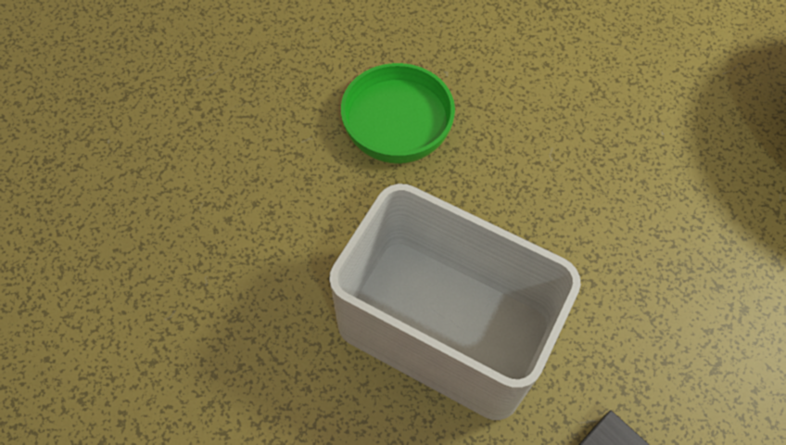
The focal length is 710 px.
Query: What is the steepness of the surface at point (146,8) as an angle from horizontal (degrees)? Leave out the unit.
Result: 0
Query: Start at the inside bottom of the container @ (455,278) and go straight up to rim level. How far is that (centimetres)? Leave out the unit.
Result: 5
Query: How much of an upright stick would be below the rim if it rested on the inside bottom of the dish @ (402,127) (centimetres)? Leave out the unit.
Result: 1
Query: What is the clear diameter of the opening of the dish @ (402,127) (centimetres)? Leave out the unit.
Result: 5
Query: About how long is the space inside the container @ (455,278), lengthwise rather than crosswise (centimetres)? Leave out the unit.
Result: 8
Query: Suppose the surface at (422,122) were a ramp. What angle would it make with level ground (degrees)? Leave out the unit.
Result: 0
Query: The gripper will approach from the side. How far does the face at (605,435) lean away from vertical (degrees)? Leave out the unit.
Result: 90
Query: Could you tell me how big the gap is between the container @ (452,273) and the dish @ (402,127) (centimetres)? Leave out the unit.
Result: 4
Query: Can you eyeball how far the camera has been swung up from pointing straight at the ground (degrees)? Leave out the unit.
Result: 28
